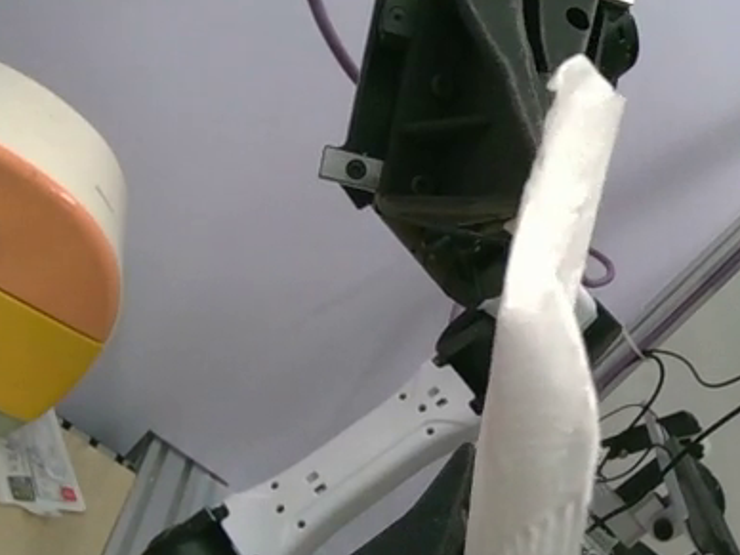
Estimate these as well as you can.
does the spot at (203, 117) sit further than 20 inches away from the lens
Yes
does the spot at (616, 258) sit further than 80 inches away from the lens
No
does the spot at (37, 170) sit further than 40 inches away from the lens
No
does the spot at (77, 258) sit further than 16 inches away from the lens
Yes
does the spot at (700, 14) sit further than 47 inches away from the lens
No
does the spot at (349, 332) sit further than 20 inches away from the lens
Yes
